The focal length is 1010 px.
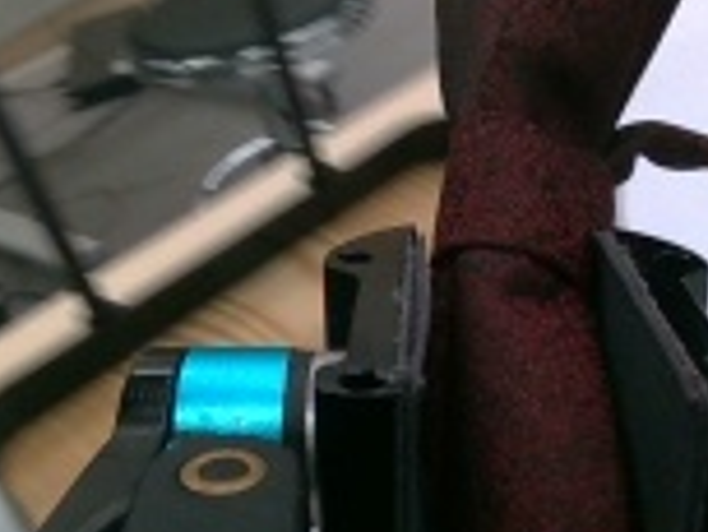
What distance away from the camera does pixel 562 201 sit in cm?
11.1

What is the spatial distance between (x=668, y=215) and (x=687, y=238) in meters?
0.016

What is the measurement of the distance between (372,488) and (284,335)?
251 millimetres

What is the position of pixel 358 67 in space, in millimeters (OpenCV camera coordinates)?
(13, -408, 2062)

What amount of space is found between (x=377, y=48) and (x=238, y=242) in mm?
1820

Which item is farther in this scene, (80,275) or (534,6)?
(80,275)

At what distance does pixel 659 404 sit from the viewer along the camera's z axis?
81 mm

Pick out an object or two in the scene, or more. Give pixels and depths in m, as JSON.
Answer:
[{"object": "dark red satin necktie", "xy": [520, 247], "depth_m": 0.104}]

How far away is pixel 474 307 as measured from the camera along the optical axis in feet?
0.321

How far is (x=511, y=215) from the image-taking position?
0.108 meters

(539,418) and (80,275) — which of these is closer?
(539,418)

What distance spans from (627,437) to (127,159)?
197.6 cm

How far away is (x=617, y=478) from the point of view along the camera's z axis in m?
0.087

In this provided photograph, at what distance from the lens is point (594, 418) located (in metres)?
0.090

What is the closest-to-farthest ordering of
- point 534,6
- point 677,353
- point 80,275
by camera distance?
point 677,353 < point 534,6 < point 80,275

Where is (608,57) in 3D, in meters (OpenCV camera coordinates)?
(0.031, -0.025, 0.119)

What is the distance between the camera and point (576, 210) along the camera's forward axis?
0.363ft

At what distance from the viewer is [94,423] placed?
1.036 feet
